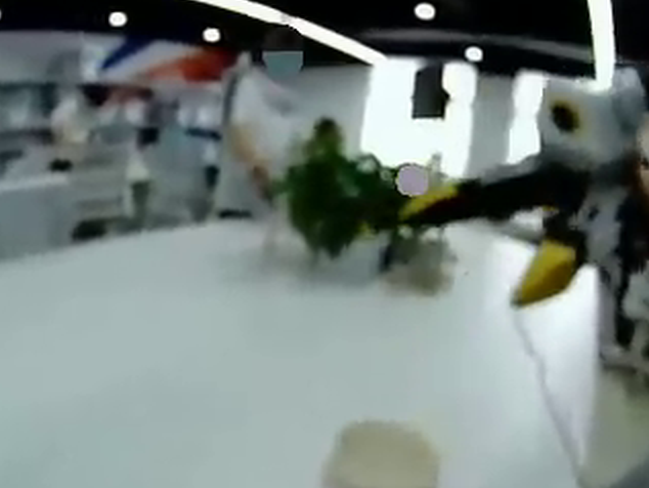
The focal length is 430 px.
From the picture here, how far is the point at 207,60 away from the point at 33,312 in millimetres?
6002

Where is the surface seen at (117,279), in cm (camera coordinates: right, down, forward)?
(-41.5, 6.1, 81.0)

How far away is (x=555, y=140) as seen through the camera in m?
0.298

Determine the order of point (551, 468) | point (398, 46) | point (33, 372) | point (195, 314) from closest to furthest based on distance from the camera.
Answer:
point (551, 468) < point (33, 372) < point (195, 314) < point (398, 46)

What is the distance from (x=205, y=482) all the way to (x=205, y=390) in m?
0.155

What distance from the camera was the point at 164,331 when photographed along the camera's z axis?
61.3cm

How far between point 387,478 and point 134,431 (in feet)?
0.916

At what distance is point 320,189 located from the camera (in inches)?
35.71

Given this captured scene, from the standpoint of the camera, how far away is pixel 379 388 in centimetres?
53.8

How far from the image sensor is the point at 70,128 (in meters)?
3.361

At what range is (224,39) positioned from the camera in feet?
19.334

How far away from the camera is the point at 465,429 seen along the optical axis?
0.466 meters

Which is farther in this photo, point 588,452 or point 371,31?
point 371,31

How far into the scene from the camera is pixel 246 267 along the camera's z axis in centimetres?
98.1

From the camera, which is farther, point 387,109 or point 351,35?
point 387,109

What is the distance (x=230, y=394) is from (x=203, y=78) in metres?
6.144

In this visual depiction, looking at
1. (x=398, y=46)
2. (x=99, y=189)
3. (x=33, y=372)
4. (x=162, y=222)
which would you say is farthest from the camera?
(x=398, y=46)

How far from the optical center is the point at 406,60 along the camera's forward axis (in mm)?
6004

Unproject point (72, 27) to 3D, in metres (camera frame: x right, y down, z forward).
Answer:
(-2.838, -2.833, 4.211)

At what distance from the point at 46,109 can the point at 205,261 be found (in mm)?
4580

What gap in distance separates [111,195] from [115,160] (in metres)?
0.298

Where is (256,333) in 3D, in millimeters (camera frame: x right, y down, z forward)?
(-102, 135, 648)

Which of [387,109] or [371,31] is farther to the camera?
[387,109]
